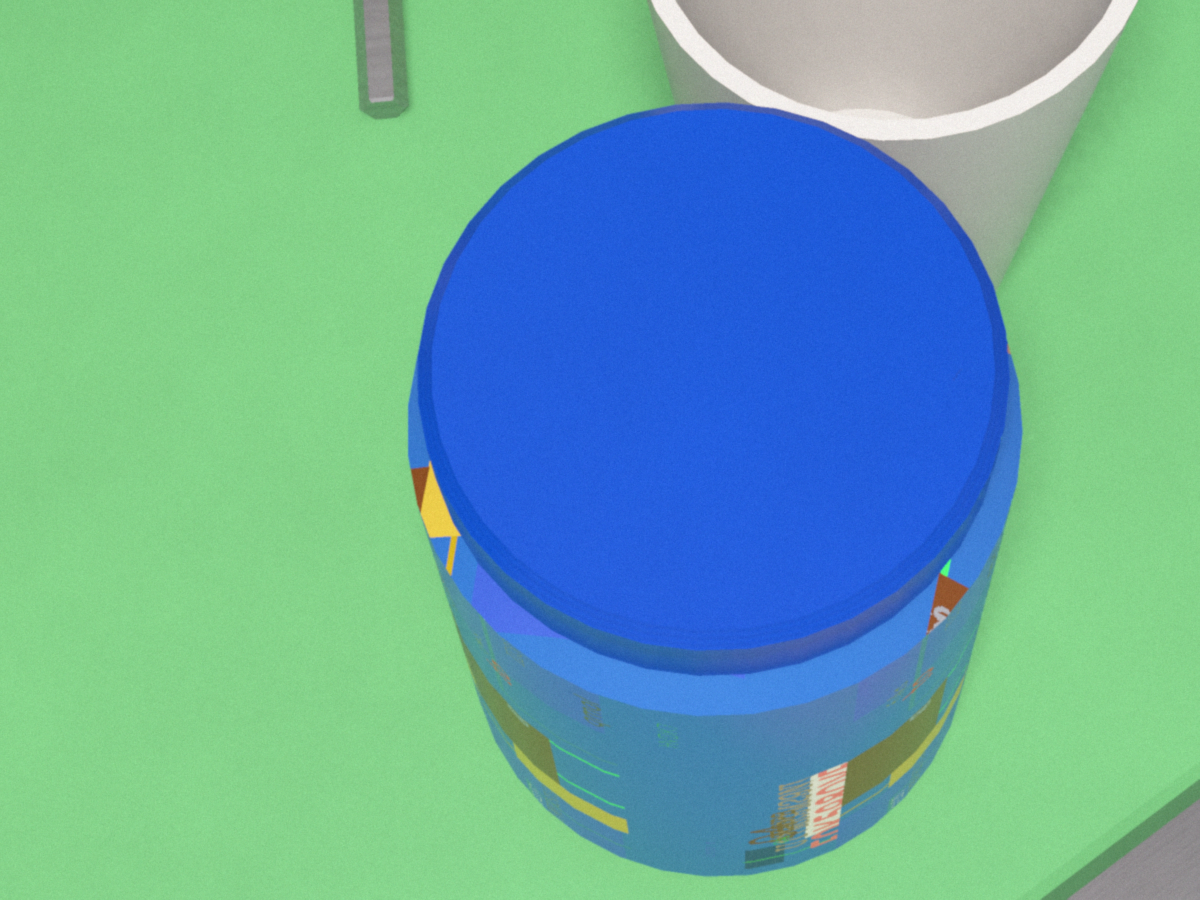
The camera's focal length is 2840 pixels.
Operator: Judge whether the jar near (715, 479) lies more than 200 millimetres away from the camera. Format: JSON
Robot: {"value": true}
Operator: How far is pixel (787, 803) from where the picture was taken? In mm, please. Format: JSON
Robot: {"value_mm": 409}
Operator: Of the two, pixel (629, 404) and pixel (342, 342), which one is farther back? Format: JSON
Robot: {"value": "pixel (342, 342)"}
